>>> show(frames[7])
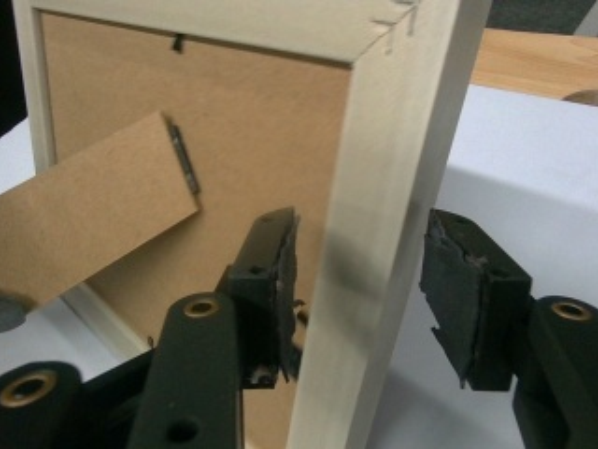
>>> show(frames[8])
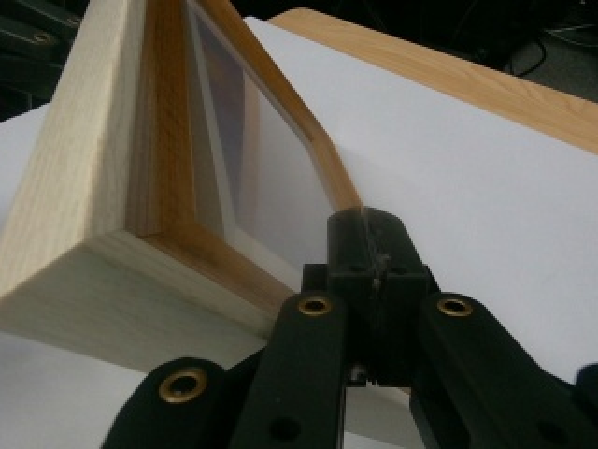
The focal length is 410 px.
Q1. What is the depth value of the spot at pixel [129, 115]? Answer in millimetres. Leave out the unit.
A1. 75

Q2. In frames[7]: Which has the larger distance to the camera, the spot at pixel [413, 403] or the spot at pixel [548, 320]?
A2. spot at pixel [413, 403]

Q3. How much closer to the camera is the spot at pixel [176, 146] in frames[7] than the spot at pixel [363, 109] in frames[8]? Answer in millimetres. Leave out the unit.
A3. 215

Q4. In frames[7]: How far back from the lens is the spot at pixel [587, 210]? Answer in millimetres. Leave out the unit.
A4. 209

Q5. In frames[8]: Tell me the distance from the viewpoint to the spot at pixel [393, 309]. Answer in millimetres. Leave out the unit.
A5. 78

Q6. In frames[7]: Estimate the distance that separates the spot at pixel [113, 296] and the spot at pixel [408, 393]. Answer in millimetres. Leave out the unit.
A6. 181

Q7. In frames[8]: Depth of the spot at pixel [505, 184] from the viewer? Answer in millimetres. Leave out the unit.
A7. 294

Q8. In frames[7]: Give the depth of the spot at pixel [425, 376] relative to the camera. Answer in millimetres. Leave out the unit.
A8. 189

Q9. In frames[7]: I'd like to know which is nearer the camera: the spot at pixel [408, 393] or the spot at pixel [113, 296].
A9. spot at pixel [408, 393]

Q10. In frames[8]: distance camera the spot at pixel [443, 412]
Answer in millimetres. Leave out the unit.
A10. 65

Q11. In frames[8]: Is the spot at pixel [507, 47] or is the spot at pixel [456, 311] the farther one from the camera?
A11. spot at pixel [507, 47]

